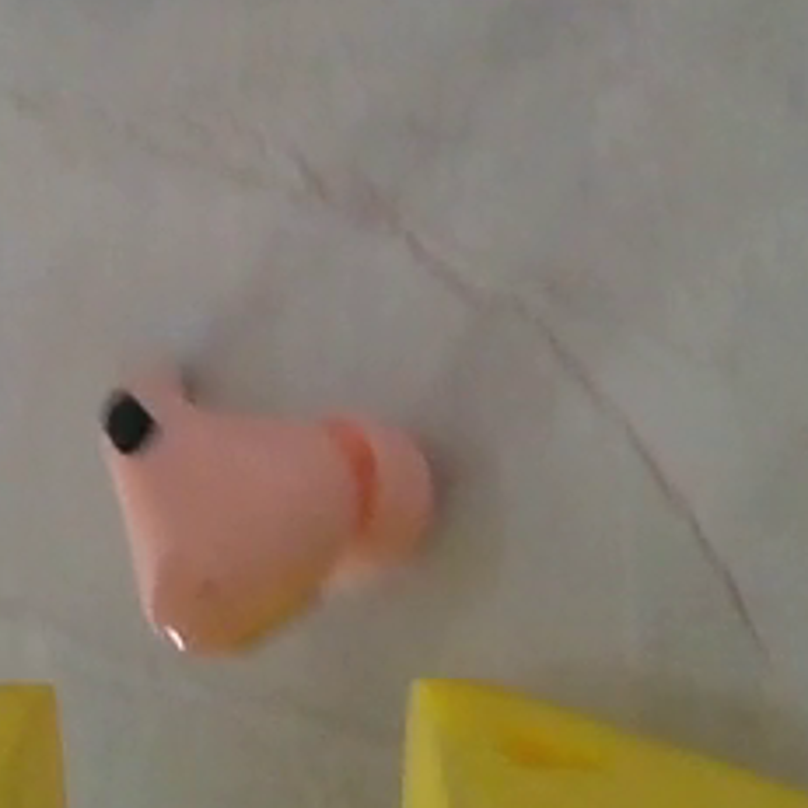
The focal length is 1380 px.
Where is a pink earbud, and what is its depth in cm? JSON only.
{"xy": [250, 512], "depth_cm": 9.8}
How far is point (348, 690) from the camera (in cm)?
10.3
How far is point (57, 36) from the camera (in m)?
0.133
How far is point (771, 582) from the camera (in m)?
0.088
